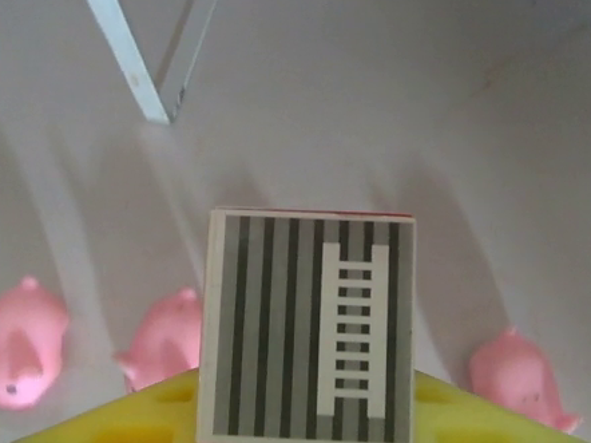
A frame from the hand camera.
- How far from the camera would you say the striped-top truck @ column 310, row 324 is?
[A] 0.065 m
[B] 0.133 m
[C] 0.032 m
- A
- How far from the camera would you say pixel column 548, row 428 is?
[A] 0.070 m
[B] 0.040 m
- A
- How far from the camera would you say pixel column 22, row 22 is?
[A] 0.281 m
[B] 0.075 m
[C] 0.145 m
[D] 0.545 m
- A
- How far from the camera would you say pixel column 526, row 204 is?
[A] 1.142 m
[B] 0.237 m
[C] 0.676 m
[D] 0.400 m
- B
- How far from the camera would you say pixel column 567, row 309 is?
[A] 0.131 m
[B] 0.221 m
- B
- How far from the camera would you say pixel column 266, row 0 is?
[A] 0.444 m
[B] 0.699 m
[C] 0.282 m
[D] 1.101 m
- C
